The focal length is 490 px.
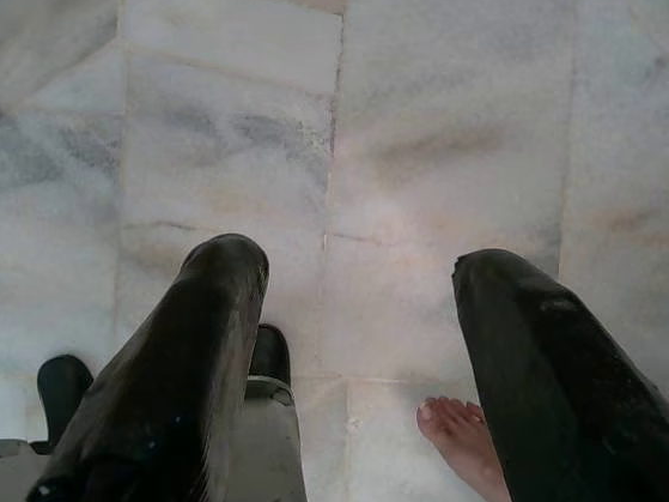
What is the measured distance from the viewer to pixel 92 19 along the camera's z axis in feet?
2.146

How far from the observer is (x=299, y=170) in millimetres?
663

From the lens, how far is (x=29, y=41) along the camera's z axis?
652 mm

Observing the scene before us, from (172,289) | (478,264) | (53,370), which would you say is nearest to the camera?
(172,289)

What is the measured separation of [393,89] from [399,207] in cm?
16.8

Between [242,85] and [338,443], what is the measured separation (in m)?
0.515

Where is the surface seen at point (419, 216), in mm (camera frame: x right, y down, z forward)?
(118, -49, 670)

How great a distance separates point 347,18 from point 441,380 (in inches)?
20.62

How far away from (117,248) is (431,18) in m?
0.547

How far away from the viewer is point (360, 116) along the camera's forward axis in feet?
2.187

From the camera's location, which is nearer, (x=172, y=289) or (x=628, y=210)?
(x=172, y=289)

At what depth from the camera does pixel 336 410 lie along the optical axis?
664 mm

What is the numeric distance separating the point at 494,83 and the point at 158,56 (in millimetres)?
478

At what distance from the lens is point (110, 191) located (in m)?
0.651

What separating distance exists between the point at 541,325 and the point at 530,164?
0.675m

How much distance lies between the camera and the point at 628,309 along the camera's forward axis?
27.30 inches

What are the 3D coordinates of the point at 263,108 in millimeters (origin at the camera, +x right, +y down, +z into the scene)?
(-99, -200, 661)

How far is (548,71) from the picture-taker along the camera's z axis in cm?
68.2

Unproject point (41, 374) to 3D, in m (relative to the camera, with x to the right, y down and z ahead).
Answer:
(-0.393, 0.165, 0.632)

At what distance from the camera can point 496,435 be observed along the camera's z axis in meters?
0.081

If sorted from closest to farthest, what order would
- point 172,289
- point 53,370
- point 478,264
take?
point 172,289, point 478,264, point 53,370

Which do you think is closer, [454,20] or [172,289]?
[172,289]
